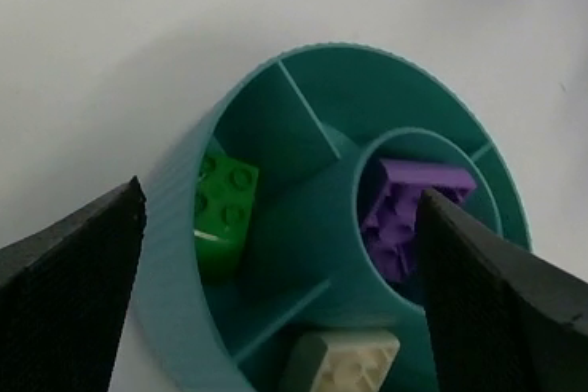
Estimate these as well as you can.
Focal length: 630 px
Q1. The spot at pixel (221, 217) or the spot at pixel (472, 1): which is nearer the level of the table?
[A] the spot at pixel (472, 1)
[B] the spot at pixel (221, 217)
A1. [A]

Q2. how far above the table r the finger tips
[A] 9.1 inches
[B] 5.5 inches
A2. [B]

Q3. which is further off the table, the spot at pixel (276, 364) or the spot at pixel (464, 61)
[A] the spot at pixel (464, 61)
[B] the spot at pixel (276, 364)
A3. [B]

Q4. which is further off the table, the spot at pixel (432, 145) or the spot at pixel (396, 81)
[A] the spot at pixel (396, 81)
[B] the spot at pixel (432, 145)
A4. [B]

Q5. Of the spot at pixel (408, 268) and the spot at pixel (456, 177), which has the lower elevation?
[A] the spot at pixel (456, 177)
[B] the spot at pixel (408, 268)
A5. [B]

